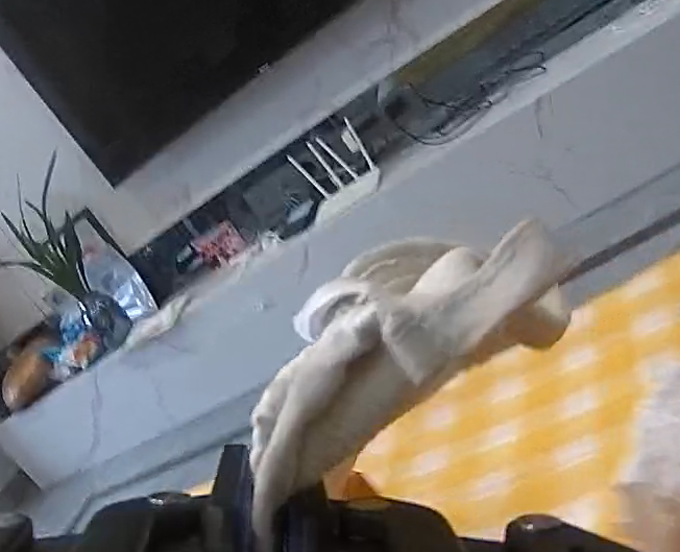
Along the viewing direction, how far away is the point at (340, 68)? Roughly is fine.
192 cm
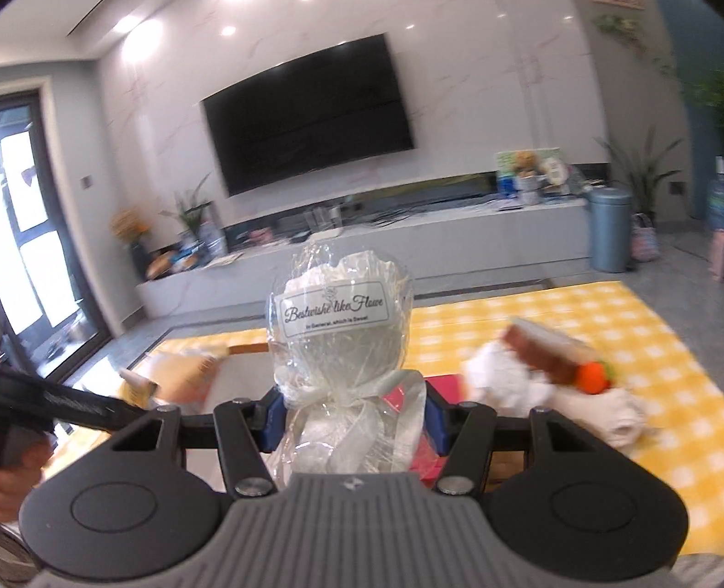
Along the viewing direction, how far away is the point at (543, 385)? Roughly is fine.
32 cm
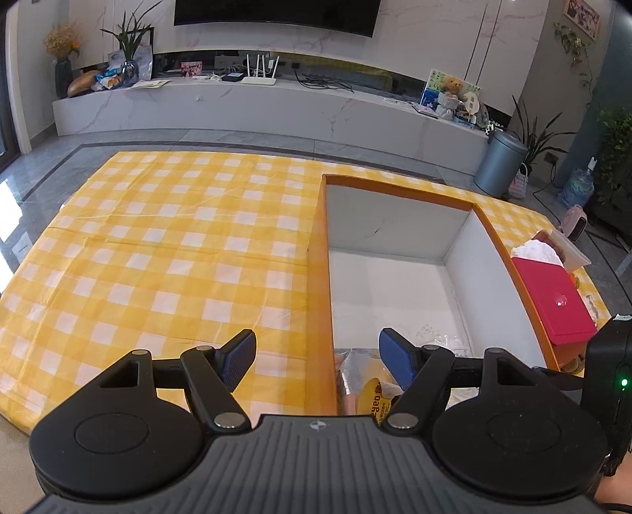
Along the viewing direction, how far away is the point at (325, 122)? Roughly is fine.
155 cm
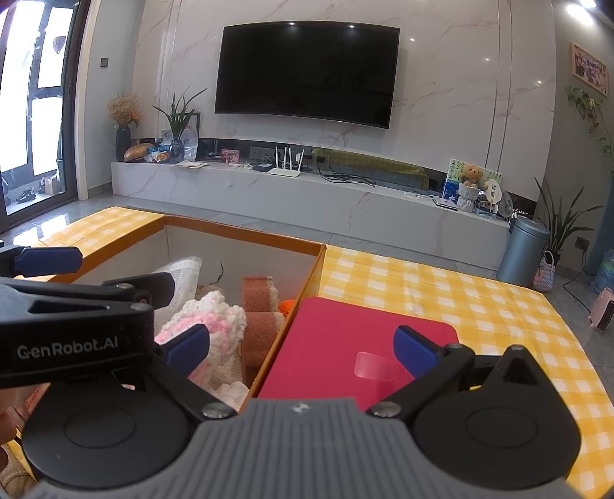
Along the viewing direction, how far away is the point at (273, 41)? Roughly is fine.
144 cm
